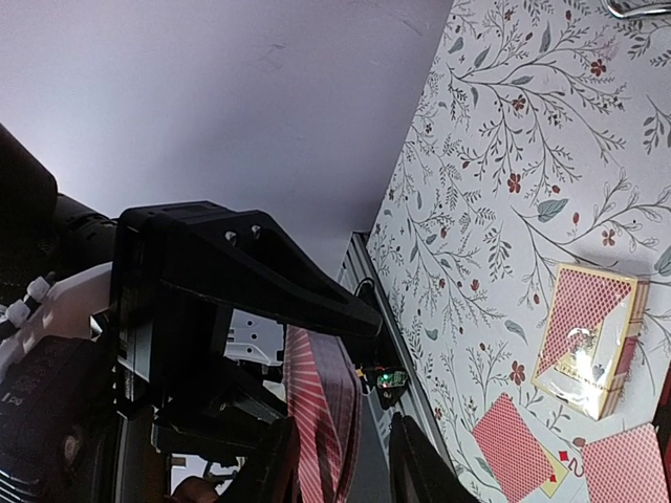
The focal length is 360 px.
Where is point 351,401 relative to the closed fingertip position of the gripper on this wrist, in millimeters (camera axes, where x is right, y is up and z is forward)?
(3, 9, 4)

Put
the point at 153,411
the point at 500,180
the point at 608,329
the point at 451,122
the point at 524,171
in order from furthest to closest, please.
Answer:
the point at 451,122
the point at 500,180
the point at 524,171
the point at 608,329
the point at 153,411

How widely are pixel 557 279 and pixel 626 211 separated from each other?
6.8 cm

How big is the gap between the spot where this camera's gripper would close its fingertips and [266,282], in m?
0.053

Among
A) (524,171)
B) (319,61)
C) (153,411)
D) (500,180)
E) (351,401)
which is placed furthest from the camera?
(319,61)

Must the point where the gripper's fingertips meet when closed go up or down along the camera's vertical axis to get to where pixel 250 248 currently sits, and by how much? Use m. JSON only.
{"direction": "up", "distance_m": 0.053}

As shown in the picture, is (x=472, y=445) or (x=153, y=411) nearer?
(x=153, y=411)

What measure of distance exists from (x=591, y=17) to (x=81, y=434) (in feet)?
1.240

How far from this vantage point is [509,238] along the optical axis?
29.0cm

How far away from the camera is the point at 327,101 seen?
19.98 inches

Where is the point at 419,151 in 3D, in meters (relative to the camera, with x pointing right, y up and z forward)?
(0.108, 0.130, 0.451)

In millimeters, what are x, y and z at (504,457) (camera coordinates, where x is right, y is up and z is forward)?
(144, -179, 250)

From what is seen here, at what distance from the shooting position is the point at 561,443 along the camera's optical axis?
200mm

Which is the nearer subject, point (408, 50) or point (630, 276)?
point (630, 276)

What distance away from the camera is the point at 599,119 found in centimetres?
19.8

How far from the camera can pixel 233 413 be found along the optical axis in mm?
167

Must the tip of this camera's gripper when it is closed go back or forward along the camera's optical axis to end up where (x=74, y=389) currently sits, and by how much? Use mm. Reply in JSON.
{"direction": "back", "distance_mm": 20}

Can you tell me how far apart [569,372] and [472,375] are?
0.433ft

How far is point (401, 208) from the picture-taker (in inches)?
19.32

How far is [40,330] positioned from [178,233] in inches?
2.25

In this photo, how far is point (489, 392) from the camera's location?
0.287 meters

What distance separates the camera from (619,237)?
0.604 feet

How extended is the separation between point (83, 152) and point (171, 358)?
0.515 metres

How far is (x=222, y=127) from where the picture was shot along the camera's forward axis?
1.645 feet

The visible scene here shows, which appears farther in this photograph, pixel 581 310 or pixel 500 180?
pixel 500 180

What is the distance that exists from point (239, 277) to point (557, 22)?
1.053 feet

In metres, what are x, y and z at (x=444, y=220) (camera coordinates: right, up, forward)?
(0.120, 0.033, 0.391)
